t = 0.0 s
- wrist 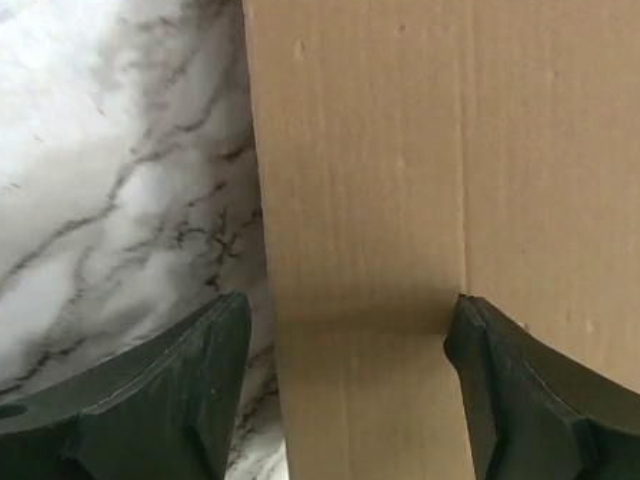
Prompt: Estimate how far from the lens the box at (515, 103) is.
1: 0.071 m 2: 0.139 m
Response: 2

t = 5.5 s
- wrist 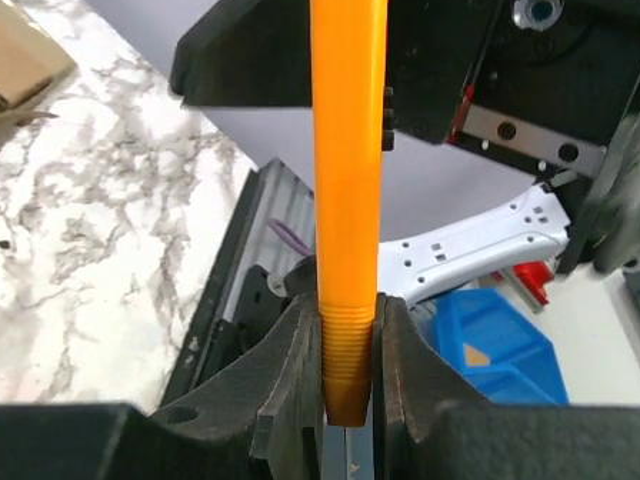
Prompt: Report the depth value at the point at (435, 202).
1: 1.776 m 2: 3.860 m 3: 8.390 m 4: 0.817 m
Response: 4

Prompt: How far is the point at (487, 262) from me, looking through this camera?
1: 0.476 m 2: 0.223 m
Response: 1

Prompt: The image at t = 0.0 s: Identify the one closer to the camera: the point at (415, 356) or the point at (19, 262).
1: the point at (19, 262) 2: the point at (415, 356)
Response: 1

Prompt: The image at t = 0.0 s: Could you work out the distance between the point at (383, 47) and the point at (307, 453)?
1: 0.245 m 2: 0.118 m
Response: 2

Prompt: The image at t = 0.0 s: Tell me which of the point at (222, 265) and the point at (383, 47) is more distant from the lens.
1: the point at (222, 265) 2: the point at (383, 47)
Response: 1

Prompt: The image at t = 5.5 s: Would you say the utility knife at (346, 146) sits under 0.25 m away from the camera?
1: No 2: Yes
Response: 2

